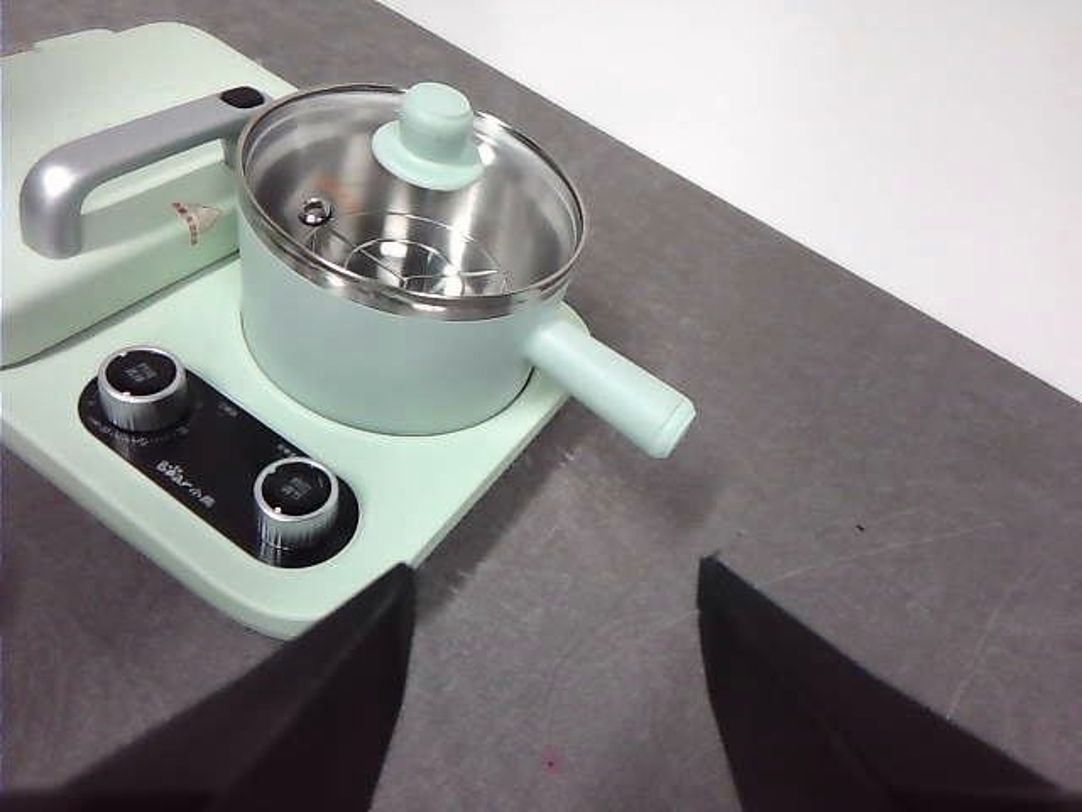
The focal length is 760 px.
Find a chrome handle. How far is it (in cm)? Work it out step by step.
Pixel: (100, 170)
Edges: (22, 232), (210, 95)
Size in the image = √((210 − 22)² + (232 − 95)²) = 233 px
Actual size ≈ 11.0 cm
Distance = focal length × actual size / size in the image = 760 × 11.0 / 233 = 35.9 cm
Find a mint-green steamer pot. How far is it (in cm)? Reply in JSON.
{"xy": [384, 354], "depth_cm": 32.4}
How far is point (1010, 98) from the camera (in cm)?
58.6
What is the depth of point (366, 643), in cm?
9.6
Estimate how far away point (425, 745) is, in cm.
33.1
